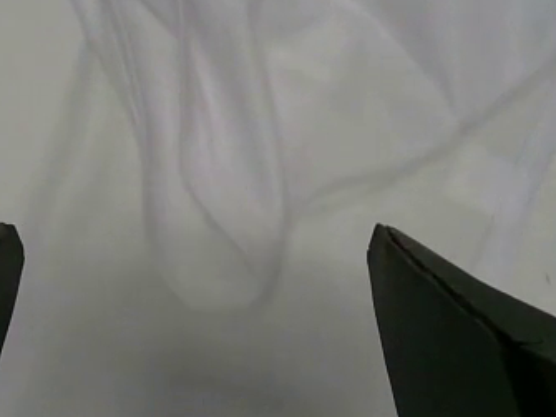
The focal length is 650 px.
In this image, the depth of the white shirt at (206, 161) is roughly 262 millimetres.
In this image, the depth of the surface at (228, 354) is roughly 270 millimetres.
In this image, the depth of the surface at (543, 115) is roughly 274 millimetres.
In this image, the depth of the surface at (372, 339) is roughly 275 millimetres.
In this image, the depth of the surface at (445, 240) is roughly 274 millimetres.
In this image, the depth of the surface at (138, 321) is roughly 266 millimetres.
